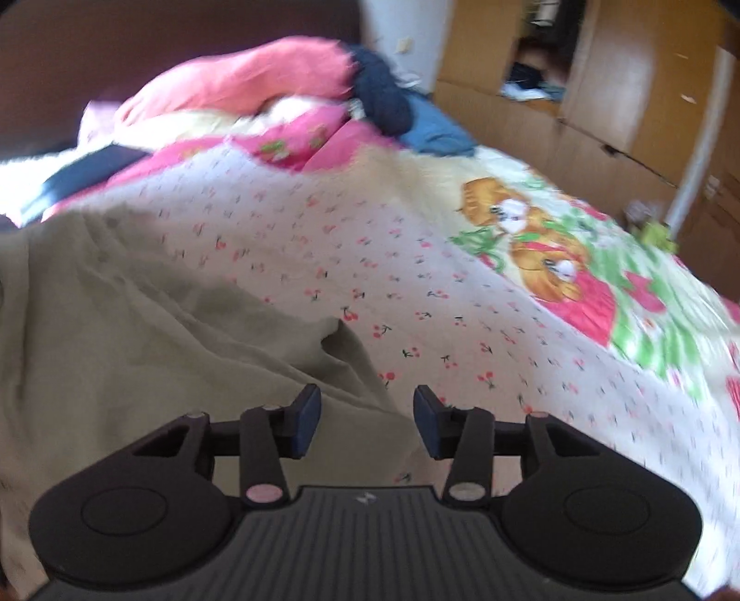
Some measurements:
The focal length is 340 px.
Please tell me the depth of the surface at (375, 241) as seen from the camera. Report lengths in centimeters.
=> The surface at (375, 241) has a depth from the camera of 37 centimeters.
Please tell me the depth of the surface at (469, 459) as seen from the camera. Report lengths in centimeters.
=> The surface at (469, 459) has a depth from the camera of 7 centimeters.
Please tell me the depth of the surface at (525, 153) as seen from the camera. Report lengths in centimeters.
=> The surface at (525, 153) has a depth from the camera of 173 centimeters.
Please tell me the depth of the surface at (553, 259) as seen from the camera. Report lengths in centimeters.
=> The surface at (553, 259) has a depth from the camera of 45 centimeters.
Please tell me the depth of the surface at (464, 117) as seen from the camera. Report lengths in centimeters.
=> The surface at (464, 117) has a depth from the camera of 184 centimeters.
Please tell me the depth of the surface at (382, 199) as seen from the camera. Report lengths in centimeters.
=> The surface at (382, 199) has a depth from the camera of 45 centimeters.
